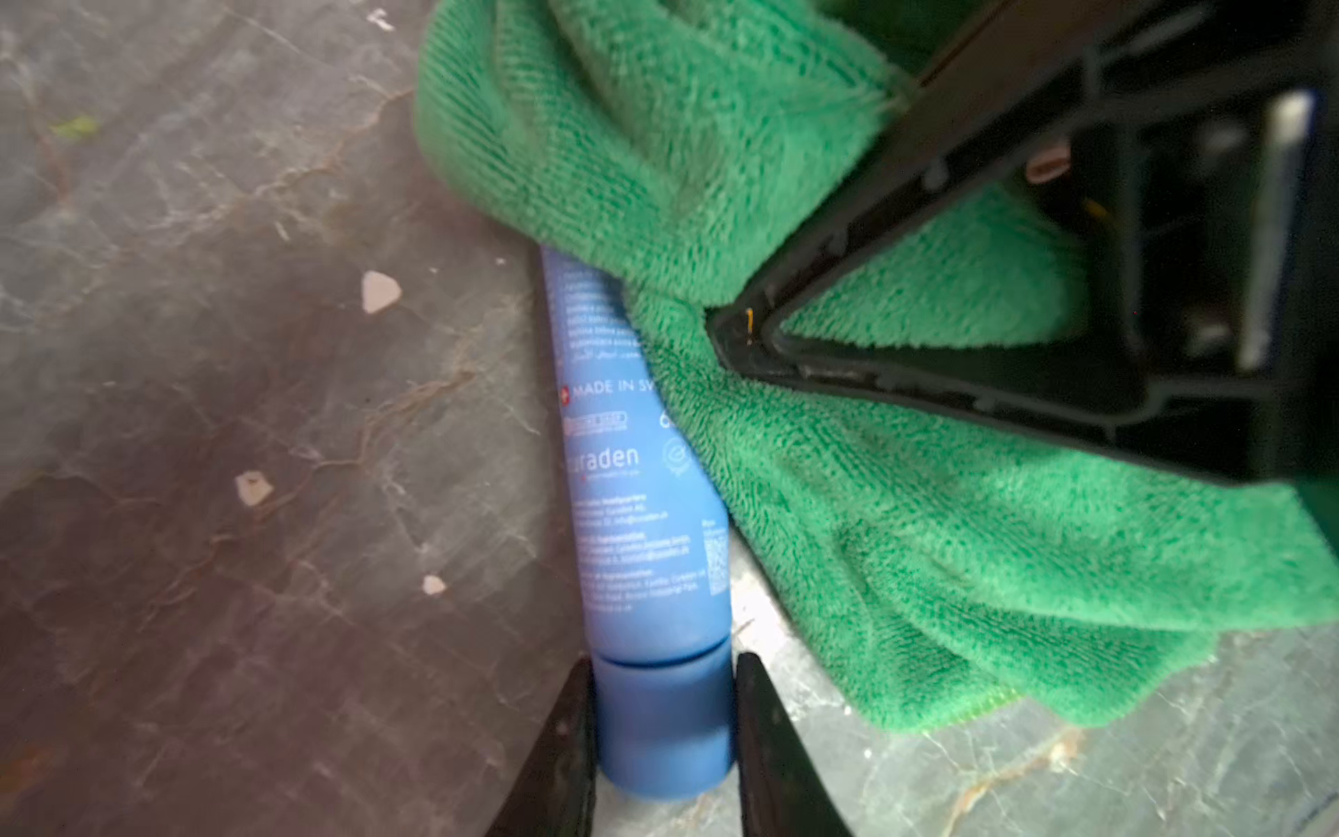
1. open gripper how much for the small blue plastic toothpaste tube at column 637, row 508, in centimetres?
2.9 centimetres wide.
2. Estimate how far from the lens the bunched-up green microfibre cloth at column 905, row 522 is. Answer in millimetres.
Depth: 92 millimetres.
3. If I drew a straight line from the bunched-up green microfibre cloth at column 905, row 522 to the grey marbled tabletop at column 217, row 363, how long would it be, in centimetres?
Just about 15.0 centimetres.
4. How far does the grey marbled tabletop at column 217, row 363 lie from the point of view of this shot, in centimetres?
About 10.4 centimetres from the camera.
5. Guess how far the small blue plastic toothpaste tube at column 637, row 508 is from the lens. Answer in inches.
Approximately 3.3 inches.
